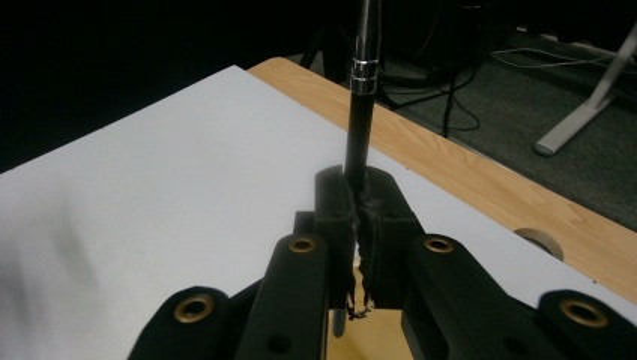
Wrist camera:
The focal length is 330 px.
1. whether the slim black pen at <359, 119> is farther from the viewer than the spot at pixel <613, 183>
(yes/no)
No.
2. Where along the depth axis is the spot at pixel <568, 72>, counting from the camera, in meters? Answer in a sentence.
Along the camera's viewing axis, the spot at pixel <568, 72> is 1.493 meters out.
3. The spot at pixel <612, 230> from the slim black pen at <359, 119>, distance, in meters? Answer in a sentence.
The 3D distance between the spot at pixel <612, 230> and the slim black pen at <359, 119> comes to 0.390 meters.
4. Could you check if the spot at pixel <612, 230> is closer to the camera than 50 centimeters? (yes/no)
Yes.
